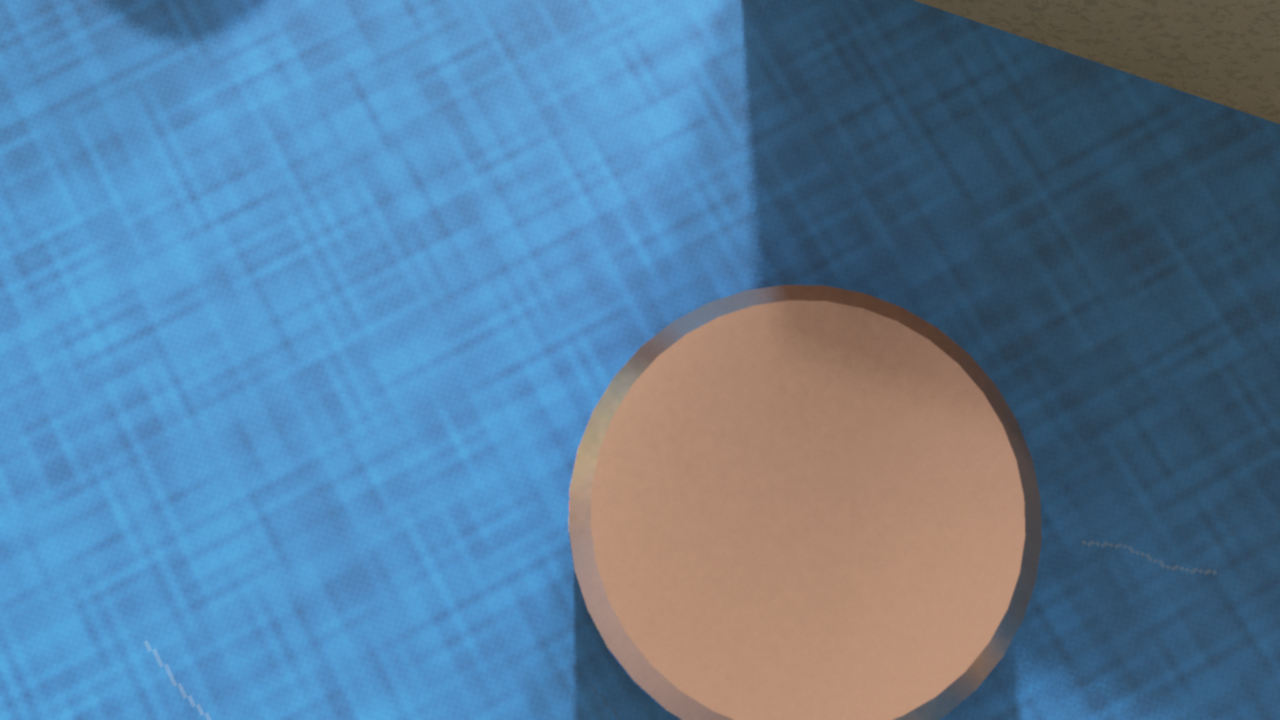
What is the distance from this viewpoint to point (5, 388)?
30.6cm

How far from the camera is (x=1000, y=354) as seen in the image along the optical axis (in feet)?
1.015

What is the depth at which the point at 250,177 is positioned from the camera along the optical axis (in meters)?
0.316

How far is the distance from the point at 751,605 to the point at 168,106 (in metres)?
0.163

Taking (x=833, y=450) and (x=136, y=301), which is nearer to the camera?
(x=833, y=450)

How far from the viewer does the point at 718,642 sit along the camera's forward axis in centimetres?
26.2

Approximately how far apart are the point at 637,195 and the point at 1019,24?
89mm

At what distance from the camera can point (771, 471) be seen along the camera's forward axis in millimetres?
268

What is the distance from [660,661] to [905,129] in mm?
128

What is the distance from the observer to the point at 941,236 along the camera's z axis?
314mm

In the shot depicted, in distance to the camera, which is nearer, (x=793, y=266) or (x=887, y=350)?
(x=887, y=350)

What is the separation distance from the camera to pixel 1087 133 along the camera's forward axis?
320 mm

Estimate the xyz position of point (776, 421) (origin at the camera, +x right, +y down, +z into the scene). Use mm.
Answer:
(24, 11, 270)

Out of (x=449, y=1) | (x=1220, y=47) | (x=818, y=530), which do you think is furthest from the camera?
(x=449, y=1)

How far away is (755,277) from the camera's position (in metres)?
0.312

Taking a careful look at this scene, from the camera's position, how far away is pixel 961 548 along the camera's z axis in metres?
0.266

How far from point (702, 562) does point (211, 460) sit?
0.346ft

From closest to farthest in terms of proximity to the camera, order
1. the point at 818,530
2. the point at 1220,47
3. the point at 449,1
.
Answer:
1. the point at 818,530
2. the point at 1220,47
3. the point at 449,1

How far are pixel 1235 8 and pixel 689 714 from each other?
16.6cm

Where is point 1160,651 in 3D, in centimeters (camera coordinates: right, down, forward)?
(10.2, 5.7, 29.7)

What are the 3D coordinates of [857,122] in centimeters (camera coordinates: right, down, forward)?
(4.6, -5.0, 32.0)

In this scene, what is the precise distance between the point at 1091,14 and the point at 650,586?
0.147 metres

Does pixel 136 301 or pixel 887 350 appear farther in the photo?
pixel 136 301
